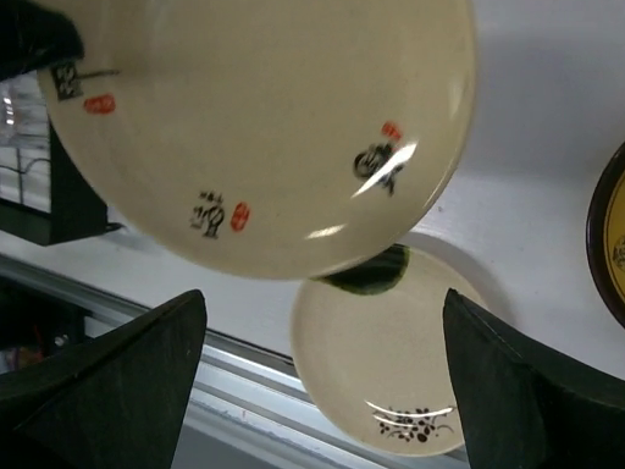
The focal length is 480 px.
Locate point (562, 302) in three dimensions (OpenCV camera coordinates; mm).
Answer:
(147, 40, 272)

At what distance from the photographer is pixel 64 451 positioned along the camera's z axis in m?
0.076

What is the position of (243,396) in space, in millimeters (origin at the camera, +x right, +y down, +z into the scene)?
(-59, 138, 409)

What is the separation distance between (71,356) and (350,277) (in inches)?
9.70

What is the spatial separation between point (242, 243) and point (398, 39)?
0.098m

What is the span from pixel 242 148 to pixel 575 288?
0.205 metres

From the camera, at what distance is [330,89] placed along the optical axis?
0.173 m

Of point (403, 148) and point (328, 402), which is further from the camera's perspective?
point (328, 402)

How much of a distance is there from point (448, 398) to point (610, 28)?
0.237m

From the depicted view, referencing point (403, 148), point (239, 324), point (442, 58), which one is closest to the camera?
point (442, 58)

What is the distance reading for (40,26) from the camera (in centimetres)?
16.1

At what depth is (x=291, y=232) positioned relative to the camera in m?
0.197

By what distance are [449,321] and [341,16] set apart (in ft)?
0.344

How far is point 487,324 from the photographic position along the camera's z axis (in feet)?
0.356

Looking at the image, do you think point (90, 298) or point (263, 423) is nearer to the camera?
point (263, 423)

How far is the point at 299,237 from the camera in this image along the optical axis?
19.6 centimetres

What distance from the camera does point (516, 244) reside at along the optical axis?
279 mm

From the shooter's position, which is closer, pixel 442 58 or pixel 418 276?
pixel 442 58

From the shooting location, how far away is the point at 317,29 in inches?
6.48

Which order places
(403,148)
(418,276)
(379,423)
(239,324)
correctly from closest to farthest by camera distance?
(403,148) < (418,276) < (379,423) < (239,324)

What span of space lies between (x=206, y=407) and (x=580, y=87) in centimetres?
38.2

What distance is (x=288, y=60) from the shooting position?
0.569 feet

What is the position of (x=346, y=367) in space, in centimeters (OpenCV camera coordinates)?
(2.5, 9.7, 34.9)
